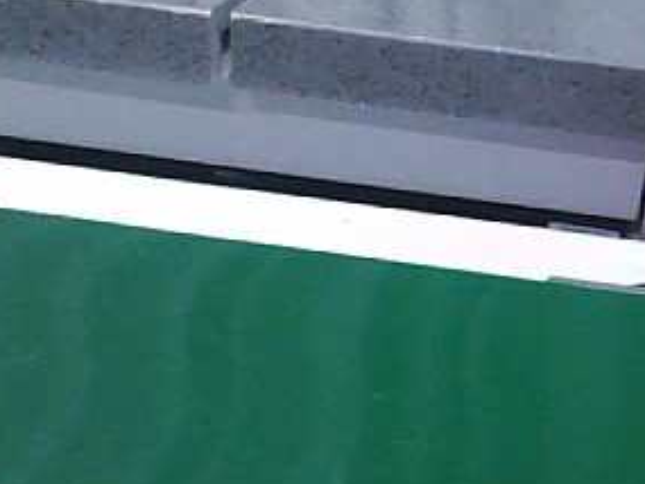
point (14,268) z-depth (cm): 38.4
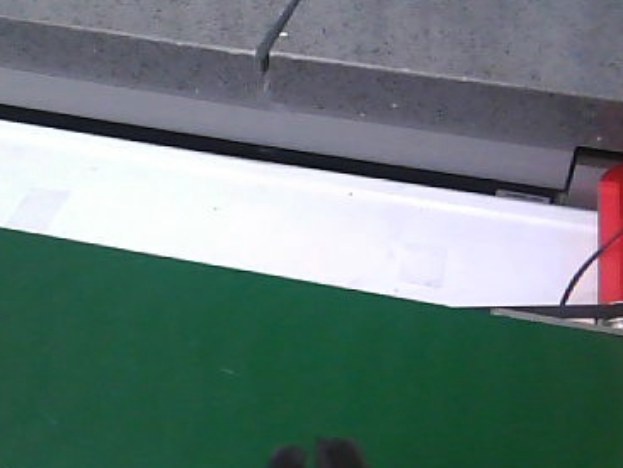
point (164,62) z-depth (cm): 60.9
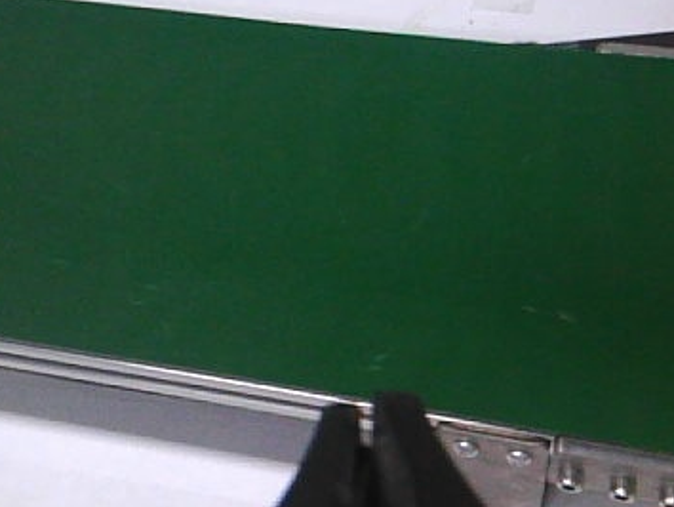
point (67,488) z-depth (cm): 35.1
